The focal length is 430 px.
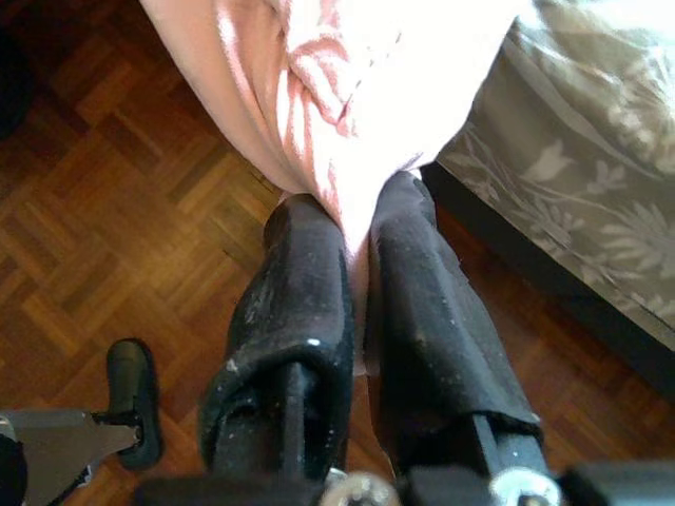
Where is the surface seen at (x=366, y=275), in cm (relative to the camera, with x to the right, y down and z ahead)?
(0.5, 0.4, 7.1)

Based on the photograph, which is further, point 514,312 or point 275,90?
point 514,312

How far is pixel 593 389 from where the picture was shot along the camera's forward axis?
71.5cm

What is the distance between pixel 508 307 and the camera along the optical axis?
728 mm

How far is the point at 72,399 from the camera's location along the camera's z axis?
0.684 m

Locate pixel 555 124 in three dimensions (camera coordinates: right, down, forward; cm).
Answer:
(19.5, -11.1, 36.8)

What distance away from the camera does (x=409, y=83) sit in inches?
3.27

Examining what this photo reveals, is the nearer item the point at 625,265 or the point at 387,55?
the point at 387,55

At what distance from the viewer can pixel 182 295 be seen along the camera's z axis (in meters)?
0.699

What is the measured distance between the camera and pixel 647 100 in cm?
31.9

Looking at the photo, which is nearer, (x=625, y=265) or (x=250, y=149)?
(x=250, y=149)

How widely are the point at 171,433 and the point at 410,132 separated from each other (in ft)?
2.392

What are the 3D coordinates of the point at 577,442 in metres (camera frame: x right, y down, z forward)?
(0.414, 0.325, 0.709)

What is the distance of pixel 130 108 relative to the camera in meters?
0.734

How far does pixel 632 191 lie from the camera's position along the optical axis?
1.218ft

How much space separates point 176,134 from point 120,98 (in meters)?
0.122

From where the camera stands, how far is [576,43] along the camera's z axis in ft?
1.052

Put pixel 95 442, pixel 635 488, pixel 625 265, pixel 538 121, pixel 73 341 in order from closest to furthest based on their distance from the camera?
pixel 635 488 < pixel 538 121 < pixel 625 265 < pixel 95 442 < pixel 73 341

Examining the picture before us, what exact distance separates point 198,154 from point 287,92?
0.699m

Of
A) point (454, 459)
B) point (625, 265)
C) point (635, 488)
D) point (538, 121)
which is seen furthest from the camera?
point (625, 265)

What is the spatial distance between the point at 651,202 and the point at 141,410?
703mm

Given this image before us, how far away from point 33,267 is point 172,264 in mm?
235

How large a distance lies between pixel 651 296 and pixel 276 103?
0.540 m
